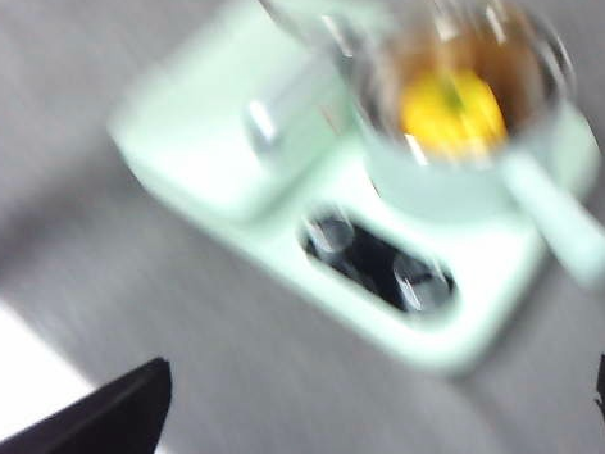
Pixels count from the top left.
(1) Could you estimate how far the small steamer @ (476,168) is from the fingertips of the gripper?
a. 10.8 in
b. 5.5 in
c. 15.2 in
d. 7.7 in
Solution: a
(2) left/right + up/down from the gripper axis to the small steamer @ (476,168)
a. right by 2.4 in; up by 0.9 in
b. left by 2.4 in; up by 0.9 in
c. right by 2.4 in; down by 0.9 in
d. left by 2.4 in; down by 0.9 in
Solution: c
